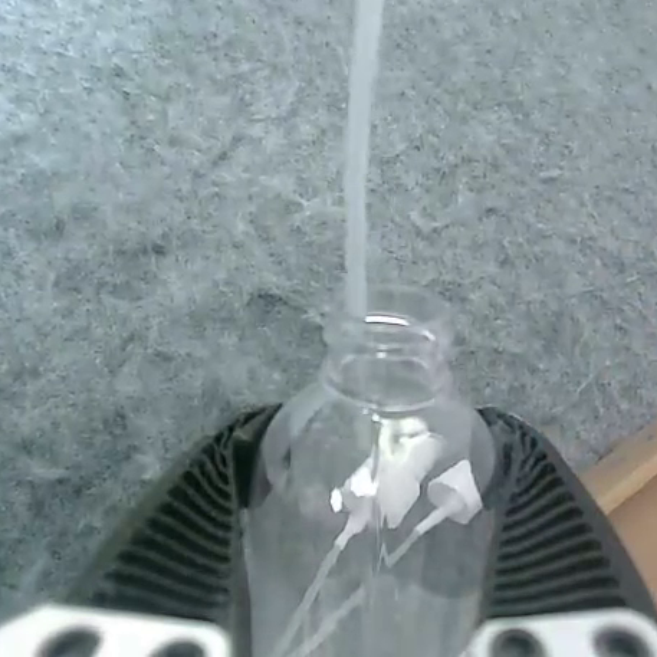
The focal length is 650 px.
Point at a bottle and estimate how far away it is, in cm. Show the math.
Position in the image: (370, 531)
Edge pixels: (255, 471), (492, 471)
Size in pixels = 492 - 255 = 237 px
Real size: about 4.4 cm
Depth = focal length * real size / size in pixels = 650 * 4.4 / 237 = 12.1 cm
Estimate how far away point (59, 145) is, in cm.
23.8
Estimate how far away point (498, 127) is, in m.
0.326
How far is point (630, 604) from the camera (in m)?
0.079
